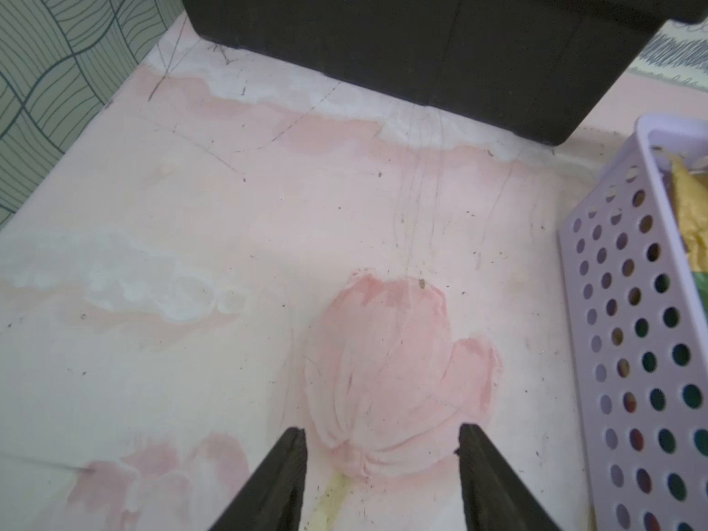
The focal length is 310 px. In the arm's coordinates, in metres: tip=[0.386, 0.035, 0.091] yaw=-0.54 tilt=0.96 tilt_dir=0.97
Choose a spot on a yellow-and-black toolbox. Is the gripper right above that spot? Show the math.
Yellow-and-black toolbox: at (425, 48)
Going straight down, the gripper lands at: (370, 444)
Gap right in the picture: about 0.031 m
Gap up in the picture: about 0.236 m
Picture right, in the arm's axes = (cos(yaw), sin(yaw)) = (cos(-0.54), sin(-0.54)) = (0.858, -0.514)
Picture up, in the arm's axes = (-sin(yaw), cos(yaw)) = (0.514, 0.858)
Move = gap right * picture right + gap up * picture up = 0.031 * (0.858, -0.514) + 0.236 * (0.514, 0.858) = (0.148, 0.187) m
Goal = tip + move = (0.386, 0.035) + (0.148, 0.187) = (0.534, 0.222) m
Length of the move = sqrt(0.148^2 + 0.187^2) = 0.238 m
Lined up (within 0.02 m)? 0.238 >= 0.02, so no
